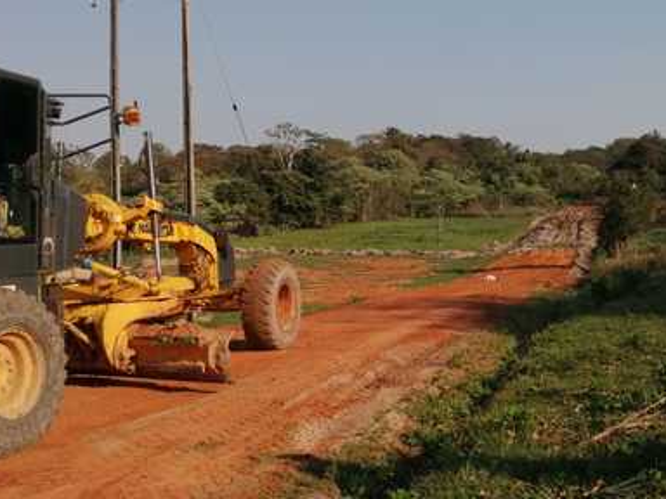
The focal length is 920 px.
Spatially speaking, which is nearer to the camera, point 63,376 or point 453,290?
point 63,376

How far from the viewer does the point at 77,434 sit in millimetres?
7795

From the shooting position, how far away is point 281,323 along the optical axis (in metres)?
12.7

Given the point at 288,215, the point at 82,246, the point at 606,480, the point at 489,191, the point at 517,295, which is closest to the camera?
the point at 606,480

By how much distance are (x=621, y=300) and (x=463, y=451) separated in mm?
10562

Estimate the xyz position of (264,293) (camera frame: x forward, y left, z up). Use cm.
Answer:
(1214, 90, -58)

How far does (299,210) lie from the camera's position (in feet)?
178

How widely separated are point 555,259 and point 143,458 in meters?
27.4

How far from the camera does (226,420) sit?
326 inches

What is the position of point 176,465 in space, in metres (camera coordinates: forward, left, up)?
(6.82, 1.15, -1.59)

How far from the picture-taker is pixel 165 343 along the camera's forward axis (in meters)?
9.38

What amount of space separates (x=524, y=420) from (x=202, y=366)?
336cm

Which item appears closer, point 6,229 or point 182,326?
point 6,229

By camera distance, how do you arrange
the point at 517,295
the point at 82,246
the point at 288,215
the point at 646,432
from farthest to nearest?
the point at 288,215 → the point at 517,295 → the point at 82,246 → the point at 646,432

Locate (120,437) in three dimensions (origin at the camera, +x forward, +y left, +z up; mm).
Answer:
(7610, 1738, -1541)

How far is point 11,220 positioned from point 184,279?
4355mm

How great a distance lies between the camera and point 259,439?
25.0 feet

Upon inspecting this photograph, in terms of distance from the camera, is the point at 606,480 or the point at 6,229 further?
the point at 6,229

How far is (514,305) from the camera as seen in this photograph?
18.7 m

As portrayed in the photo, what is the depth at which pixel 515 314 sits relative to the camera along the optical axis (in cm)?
1709

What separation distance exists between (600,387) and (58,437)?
4.91 meters

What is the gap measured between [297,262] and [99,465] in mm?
27886

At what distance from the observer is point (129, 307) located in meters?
9.72
